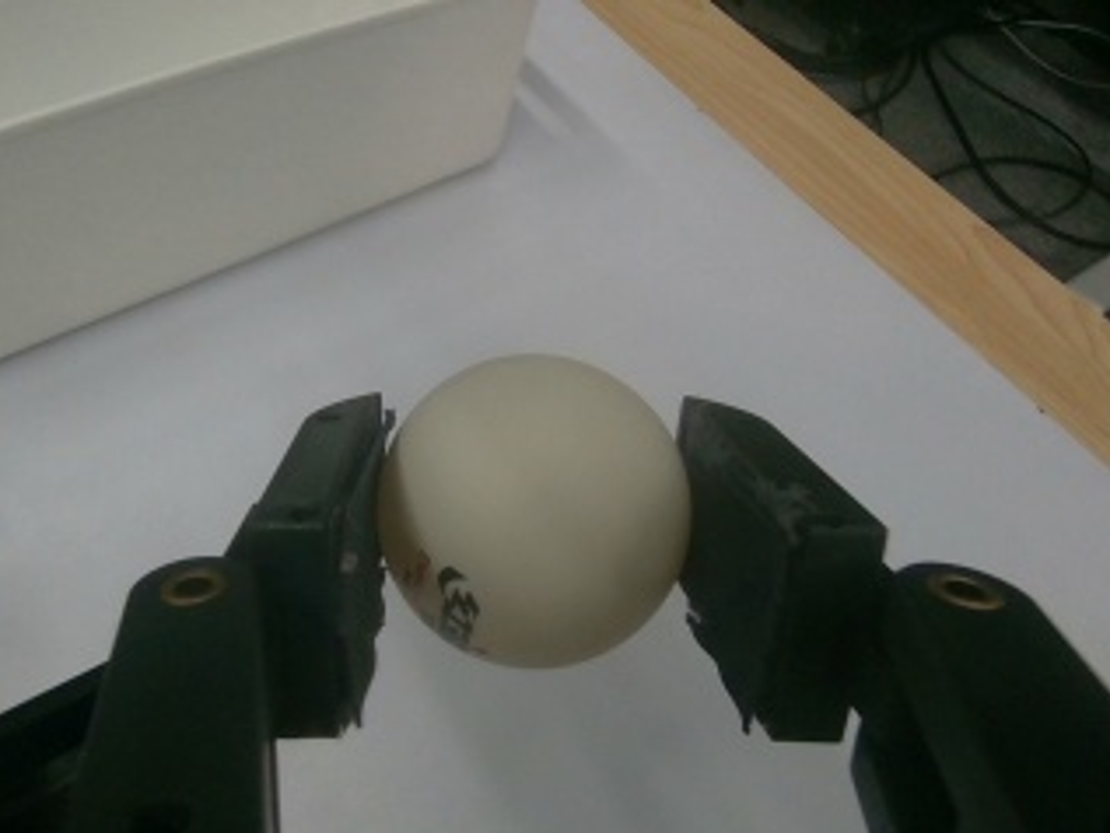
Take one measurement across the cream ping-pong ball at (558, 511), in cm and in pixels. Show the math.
Real size ≈ 3.7 cm
Opposite edges: (379, 511), (688, 511)
Size in the image = 688 - 379 = 309 px
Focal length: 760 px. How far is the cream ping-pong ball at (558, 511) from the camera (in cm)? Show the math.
Distance from the camera = focal length · real size / size in the image = 760 · 3.7 / 309 = 9.1 cm
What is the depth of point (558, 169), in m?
0.345
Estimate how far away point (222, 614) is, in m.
0.066
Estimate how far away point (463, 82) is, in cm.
28.3
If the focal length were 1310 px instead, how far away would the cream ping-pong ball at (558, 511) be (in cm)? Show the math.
Distance from the camera = focal length · real size / size in the image = 1310 · 3.7 / 309 = 15.7 cm
